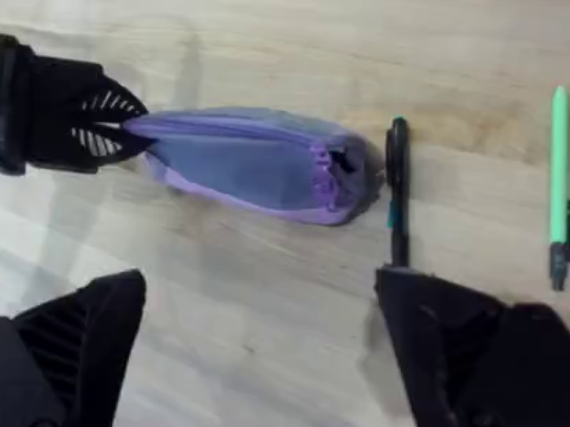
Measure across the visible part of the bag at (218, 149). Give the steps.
Real size ≈ 21.1 cm
Endpoints: (123, 126), (371, 186)
Size in the image = √((371 − 123)² + (186 − 126)²) = 255 px
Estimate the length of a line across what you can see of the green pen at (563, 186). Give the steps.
Real size ≈ 14.4 cm
Endpoints: (563, 88), (563, 290)
Size in the image = 290 − 88 = 202 px
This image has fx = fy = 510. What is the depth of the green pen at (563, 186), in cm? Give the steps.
Distance = focal length × real size / size in the image = 510 × 14.4 / 202 = 36.4 cm
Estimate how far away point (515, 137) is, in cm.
37.7
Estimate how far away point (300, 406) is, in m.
0.422
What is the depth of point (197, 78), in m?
0.521
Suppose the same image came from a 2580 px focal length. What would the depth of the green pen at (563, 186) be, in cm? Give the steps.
Distance = focal length × real size / size in the image = 2580 × 14.4 / 202 = 183.9 cm
